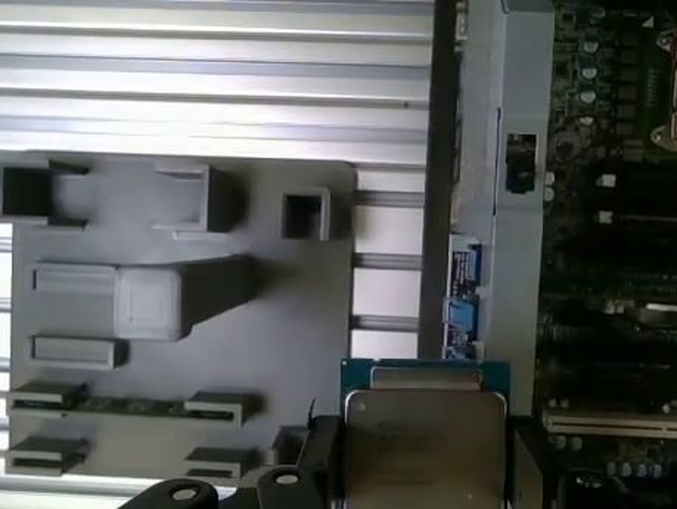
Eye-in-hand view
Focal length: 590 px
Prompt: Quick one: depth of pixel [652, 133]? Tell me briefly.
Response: 32.7 cm.

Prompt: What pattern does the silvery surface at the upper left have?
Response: It has long parallel grooves running across it.

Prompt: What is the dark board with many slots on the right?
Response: It is a computer motherboard.

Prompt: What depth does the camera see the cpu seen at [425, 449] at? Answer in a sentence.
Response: The depth is 15.3 cm.

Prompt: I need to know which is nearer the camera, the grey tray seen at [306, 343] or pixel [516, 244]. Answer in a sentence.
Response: It looks like pixel [516, 244] is nearer.

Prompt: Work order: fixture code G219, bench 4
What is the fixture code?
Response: G219

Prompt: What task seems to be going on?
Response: A gripper is handling a computer processor near a motherboard.

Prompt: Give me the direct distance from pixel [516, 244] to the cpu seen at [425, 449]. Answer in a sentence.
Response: The distance is about 7.6 cm.

